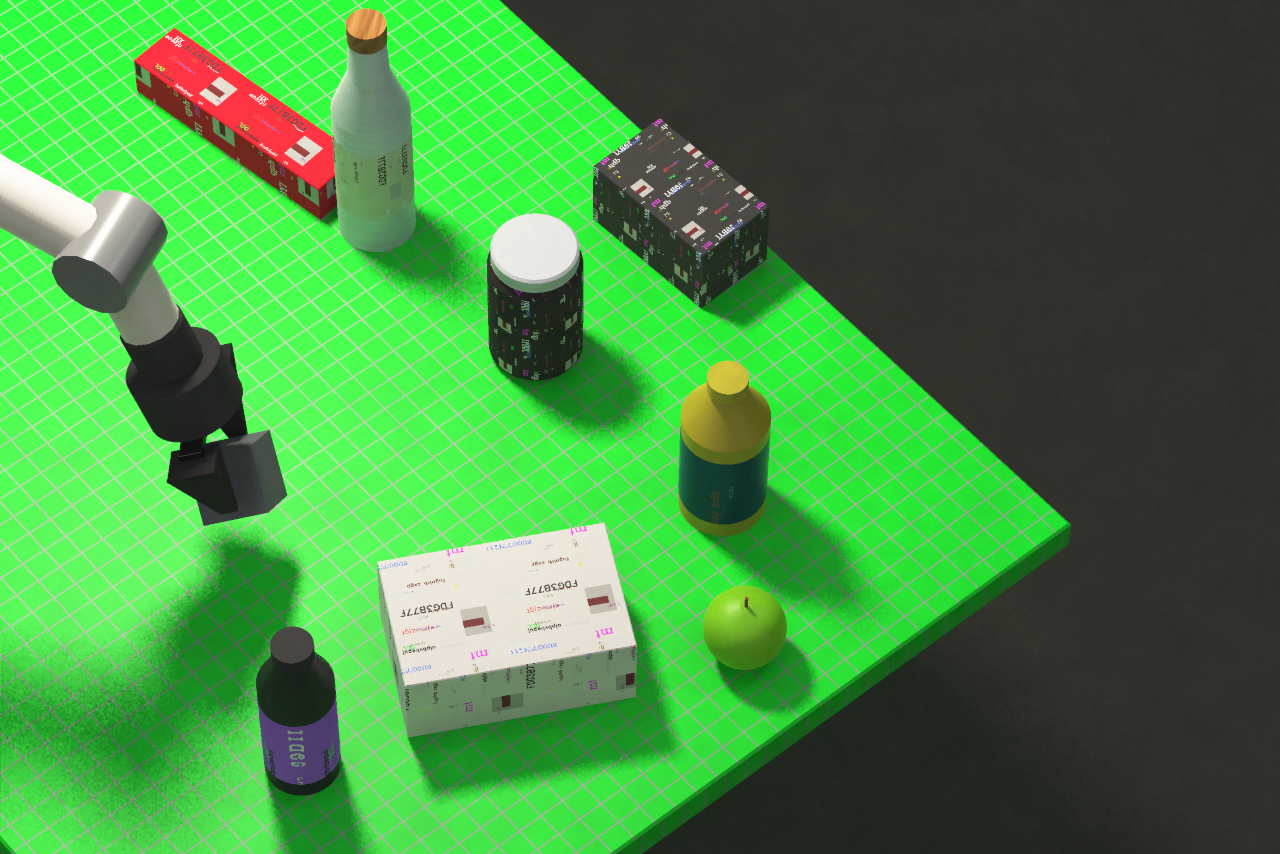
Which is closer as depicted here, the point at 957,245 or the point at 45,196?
the point at 45,196

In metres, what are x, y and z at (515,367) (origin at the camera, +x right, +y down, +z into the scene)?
(-0.093, -0.045, 3.309)

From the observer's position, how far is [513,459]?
328.1 centimetres

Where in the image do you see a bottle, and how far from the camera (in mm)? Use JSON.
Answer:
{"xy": [372, 142], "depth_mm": 3289}

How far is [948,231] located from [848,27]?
27.1 centimetres

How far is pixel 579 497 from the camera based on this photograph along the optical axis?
326.2cm

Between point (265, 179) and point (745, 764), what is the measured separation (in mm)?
639

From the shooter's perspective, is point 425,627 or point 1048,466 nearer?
point 425,627

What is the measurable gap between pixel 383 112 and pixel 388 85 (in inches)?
0.83

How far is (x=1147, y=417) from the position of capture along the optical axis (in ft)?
13.36

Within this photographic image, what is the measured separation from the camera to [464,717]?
3131mm

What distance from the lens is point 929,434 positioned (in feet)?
10.83

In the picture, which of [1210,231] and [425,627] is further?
[1210,231]

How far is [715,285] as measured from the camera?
132.26 inches

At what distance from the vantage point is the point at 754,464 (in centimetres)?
318.3

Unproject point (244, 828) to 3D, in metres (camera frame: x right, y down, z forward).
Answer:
(-0.277, 0.281, 3.091)

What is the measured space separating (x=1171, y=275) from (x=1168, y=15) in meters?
0.33

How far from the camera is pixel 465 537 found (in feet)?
10.63
